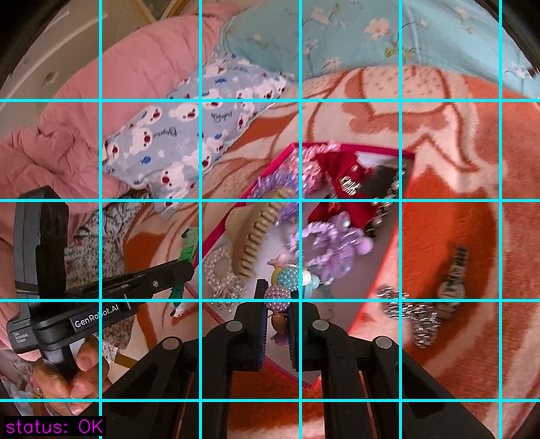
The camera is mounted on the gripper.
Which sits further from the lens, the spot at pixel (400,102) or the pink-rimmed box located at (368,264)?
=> the spot at pixel (400,102)
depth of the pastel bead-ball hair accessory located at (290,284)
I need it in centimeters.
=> 11.0 cm
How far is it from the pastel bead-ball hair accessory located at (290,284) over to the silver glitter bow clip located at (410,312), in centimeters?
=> 13.1 cm
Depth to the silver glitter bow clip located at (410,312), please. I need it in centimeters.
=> 15.0 cm
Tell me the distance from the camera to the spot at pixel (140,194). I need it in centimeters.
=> 63.7 cm
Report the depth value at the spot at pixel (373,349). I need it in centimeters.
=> 6.2 cm
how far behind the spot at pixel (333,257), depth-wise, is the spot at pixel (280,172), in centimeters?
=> 8.3 cm
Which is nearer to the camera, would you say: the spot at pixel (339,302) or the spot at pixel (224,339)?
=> the spot at pixel (224,339)
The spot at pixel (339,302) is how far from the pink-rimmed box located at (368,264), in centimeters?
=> 4.4 cm
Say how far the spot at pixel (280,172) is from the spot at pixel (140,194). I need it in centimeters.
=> 61.6 cm
